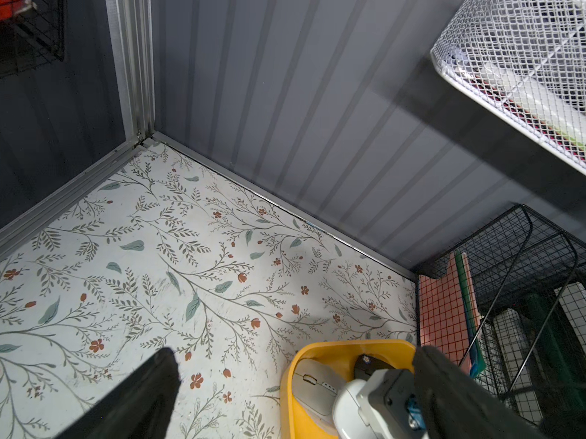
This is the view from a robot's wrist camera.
point [458, 321] z distance from camera (meters):
0.424
nearer the camera, point [222, 142] or point [8, 121]:
point [8, 121]
point [49, 412] distance to camera (meters):
0.259
est. distance point [222, 142] to point [49, 412] (meters):
0.458
camera depth of point [323, 277] (meters):
0.486
point [36, 128] range from camera (meters):
0.354
range to point [243, 90] (meters):
0.447
